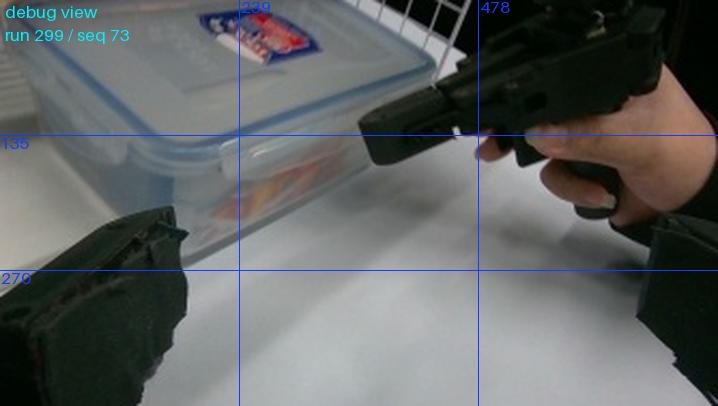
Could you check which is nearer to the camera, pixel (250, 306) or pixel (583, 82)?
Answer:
pixel (583, 82)
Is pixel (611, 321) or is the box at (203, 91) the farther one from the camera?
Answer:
pixel (611, 321)
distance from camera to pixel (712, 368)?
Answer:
72 mm
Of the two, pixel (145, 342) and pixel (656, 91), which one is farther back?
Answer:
pixel (656, 91)
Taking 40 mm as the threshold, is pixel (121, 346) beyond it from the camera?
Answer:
yes
